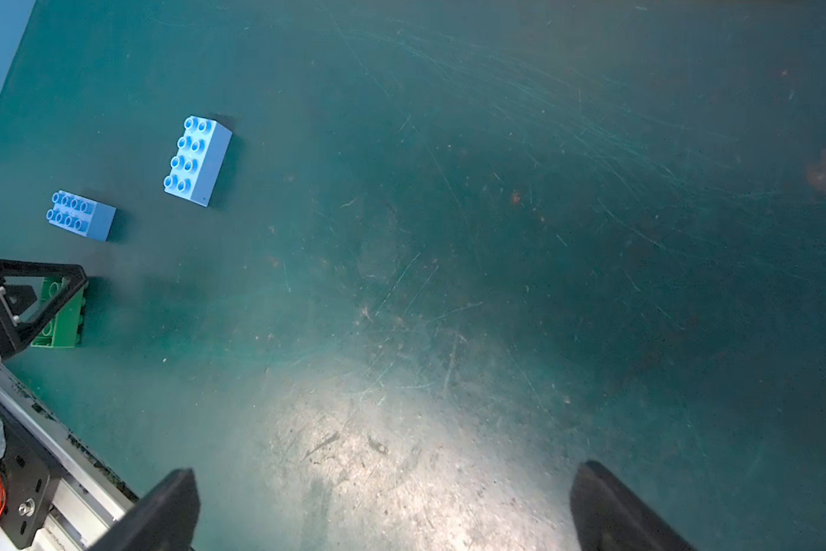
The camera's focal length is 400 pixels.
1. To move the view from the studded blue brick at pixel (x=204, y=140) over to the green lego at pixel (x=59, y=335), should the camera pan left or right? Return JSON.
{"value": "left"}
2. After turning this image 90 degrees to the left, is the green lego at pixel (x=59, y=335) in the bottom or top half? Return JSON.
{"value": "bottom"}
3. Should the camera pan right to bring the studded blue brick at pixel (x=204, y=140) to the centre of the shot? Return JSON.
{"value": "no"}
